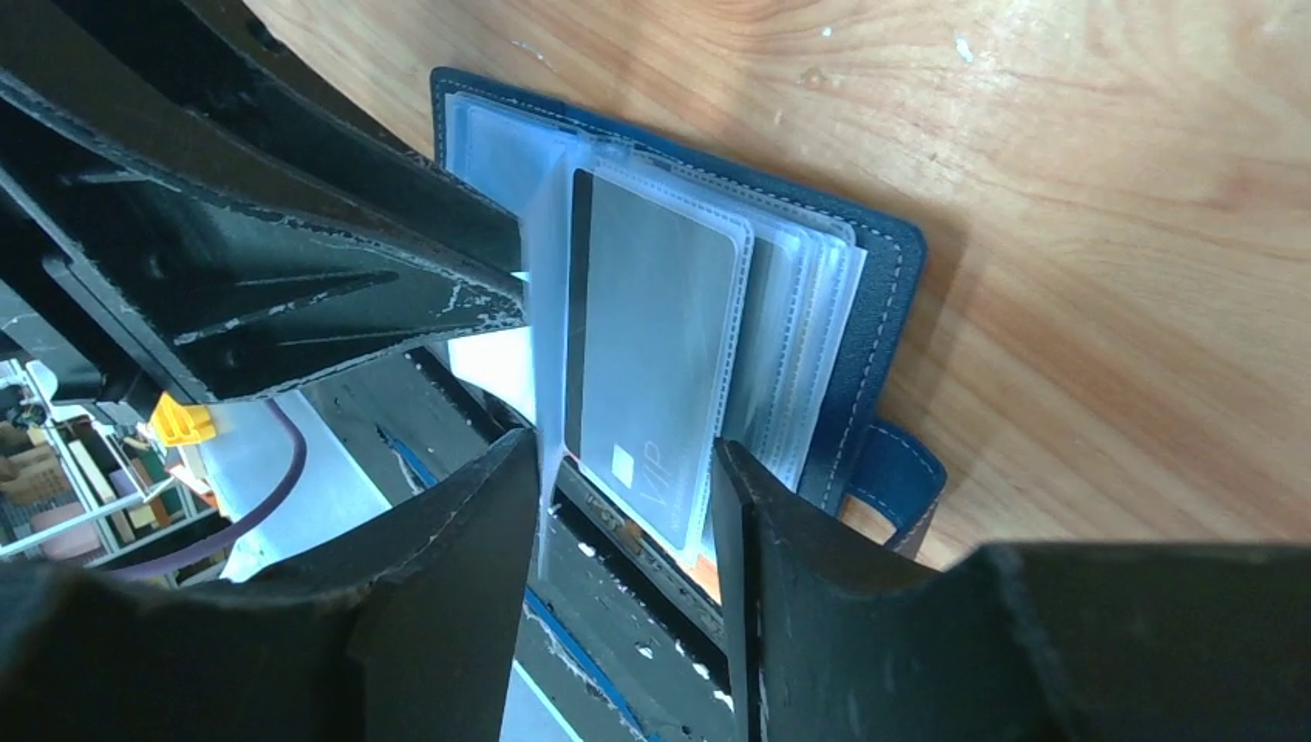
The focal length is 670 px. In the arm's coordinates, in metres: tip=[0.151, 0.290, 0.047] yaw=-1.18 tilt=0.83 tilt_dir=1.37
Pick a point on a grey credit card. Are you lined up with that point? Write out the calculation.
Grey credit card: at (662, 248)
Spot straight below the gripper: (682, 412)
Error right in the picture ≈ -0.009 m
Error up in the picture ≈ 0.038 m
Picture right, in the arm's axes = (cos(yaw), sin(yaw)) = (cos(-1.18), sin(-1.18)) = (0.381, -0.925)
Picture up, in the arm's axes = (-sin(yaw), cos(yaw)) = (0.925, 0.381)
Move = error right · picture right + error up · picture up = -0.009 · (0.381, -0.925) + 0.038 · (0.925, 0.381) = (0.032, 0.023) m
Goal = tip + move = (0.151, 0.290) + (0.032, 0.023) = (0.183, 0.313) m
Length of the move = √(0.032² + 0.023²) = 0.039 m
Lined up (within 0.02 m)? 0.039 ≥ 0.02, so no
